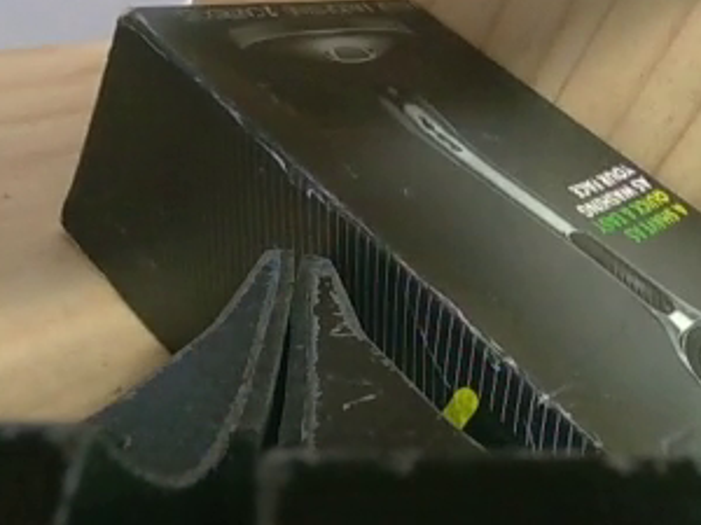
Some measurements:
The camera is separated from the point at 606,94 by 21.8 centimetres.
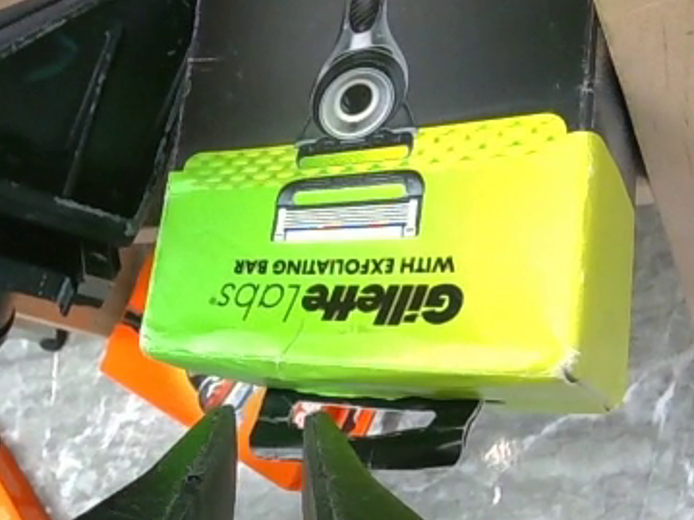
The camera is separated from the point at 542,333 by 13.3 centimetres.
